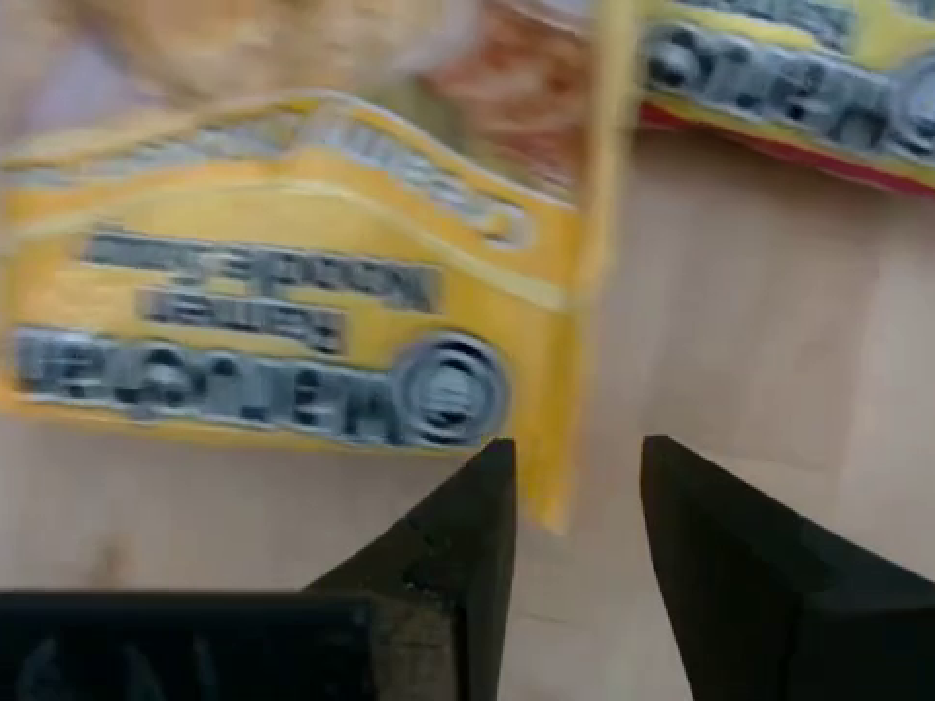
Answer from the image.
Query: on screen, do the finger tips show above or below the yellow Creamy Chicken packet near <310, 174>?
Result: Below
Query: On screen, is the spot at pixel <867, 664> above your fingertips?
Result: No
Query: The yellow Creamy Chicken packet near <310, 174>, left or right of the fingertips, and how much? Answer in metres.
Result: Left: 0.047 m
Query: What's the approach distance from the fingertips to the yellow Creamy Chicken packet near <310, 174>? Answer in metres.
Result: 0.022 m
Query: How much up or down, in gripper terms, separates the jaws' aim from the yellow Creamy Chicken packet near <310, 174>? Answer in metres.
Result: Up: 0.047 m
